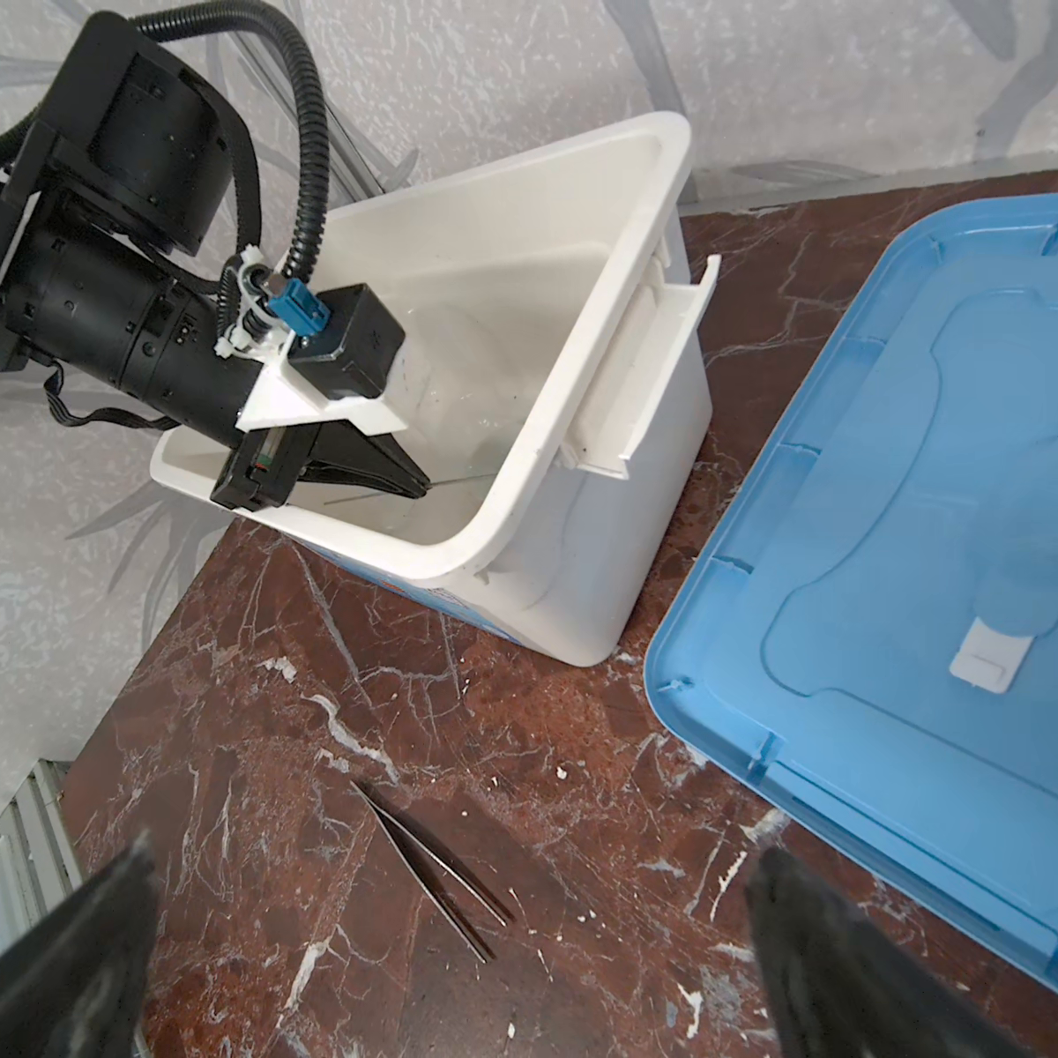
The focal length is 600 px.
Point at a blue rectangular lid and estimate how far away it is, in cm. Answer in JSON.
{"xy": [987, 633], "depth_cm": 25.5}
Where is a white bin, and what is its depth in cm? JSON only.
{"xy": [533, 251], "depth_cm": 37.5}
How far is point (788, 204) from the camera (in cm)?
44.3
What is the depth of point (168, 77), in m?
0.246
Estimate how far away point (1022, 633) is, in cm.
24.9
